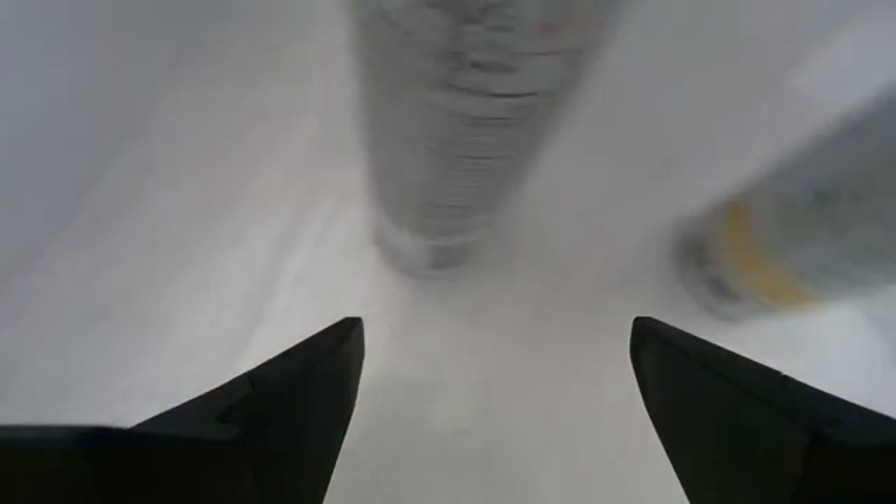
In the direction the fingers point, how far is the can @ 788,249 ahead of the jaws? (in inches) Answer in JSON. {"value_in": 2.1}
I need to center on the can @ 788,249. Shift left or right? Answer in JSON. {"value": "right"}
